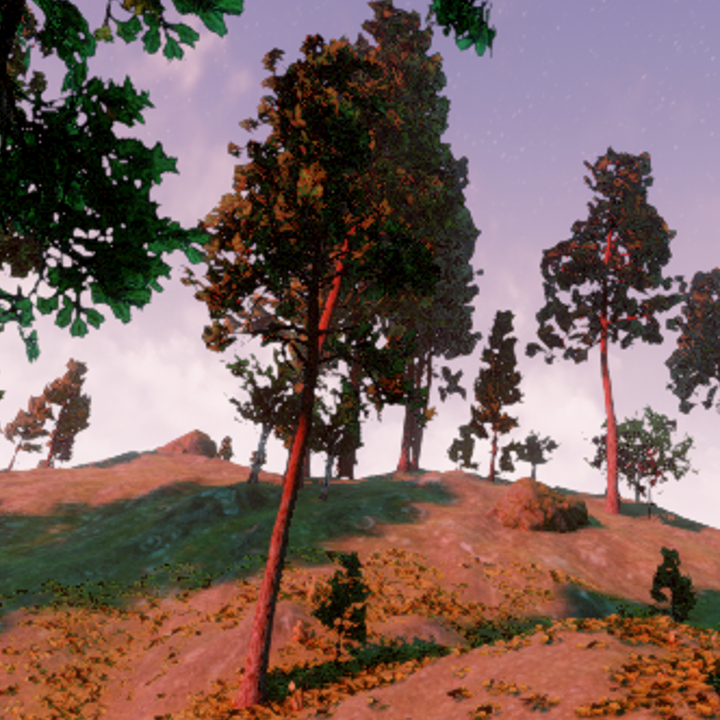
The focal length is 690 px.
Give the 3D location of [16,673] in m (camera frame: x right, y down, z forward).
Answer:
(-13.22, 11.92, 28.08)

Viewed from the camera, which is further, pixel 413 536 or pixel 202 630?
pixel 413 536

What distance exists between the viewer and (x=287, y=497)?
75.9 ft

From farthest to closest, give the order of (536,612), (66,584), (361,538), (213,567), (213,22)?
(361,538) > (213,567) > (66,584) > (536,612) > (213,22)

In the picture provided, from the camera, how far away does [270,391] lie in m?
52.8

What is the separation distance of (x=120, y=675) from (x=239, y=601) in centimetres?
617

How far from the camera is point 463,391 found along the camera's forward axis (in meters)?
75.5

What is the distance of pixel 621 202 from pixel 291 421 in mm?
38722

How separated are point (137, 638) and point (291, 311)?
1698 centimetres

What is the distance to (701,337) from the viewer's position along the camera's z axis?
77310 millimetres

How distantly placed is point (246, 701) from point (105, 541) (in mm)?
23298

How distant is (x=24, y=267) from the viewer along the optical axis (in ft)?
134

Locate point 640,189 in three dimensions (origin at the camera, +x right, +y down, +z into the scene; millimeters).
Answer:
(28976, -17718, 69892)

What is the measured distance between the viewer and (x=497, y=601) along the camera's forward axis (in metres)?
33.7

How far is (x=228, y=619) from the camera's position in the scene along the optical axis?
29956 millimetres

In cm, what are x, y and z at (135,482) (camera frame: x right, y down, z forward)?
(-1699, 906, 5387)

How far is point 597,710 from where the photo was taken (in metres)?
14.5

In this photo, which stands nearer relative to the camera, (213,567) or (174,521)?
(213,567)

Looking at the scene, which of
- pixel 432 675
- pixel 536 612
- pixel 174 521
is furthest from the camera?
pixel 174 521

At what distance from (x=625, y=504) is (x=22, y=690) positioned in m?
49.6

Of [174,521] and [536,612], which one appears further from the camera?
[174,521]

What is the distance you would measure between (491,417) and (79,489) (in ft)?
114

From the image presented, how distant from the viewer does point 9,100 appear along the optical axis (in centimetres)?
506
